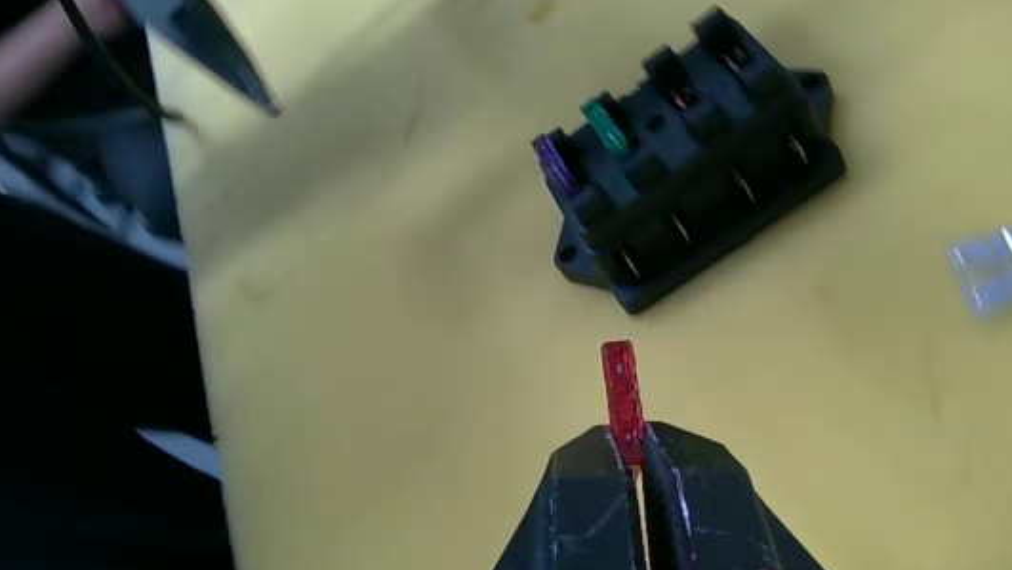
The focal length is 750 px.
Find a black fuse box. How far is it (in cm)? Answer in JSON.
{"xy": [681, 168], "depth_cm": 17.7}
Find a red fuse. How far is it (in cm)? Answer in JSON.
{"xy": [629, 429], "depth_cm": 9.8}
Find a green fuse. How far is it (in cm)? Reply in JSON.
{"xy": [612, 136], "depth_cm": 18.2}
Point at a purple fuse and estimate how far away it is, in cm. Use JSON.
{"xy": [553, 164], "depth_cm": 19.0}
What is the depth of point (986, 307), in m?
0.149
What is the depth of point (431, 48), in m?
0.306
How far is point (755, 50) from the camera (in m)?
0.174
